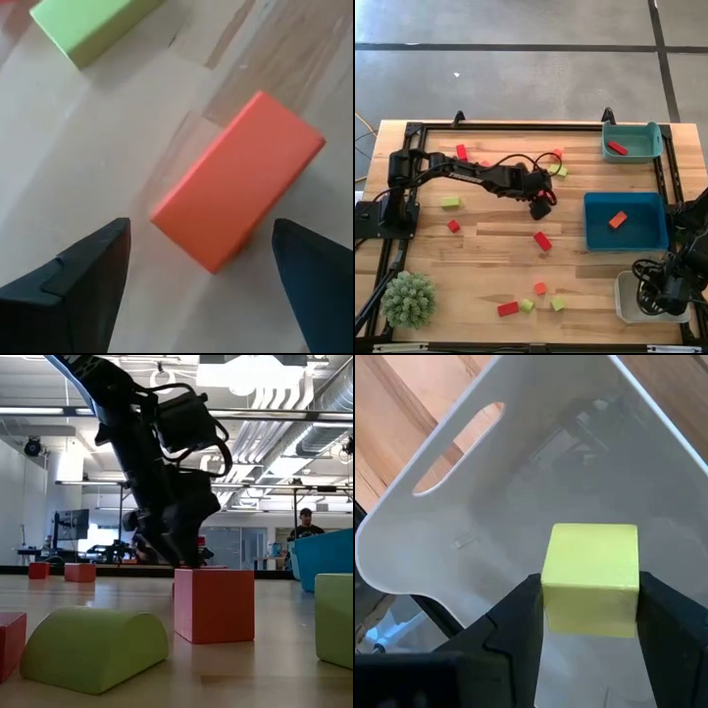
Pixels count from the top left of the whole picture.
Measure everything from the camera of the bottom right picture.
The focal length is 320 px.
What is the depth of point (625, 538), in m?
0.109
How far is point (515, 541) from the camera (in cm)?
21.7
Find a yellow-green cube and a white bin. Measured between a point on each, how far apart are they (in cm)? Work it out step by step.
Yellow-green cube: pixel (591, 580), depth ≈ 9.7 cm
White bin: pixel (482, 463), depth ≈ 20.6 cm
Gap in the image plane ≈ 8.3 cm
Depth gap = 20.6 − 9.7 = 10.9 cm
Total distance = √(gap in the image plane² + depth gap²) = √(8.3² + 10.9²) = 13.7 cm
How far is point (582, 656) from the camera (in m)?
0.232
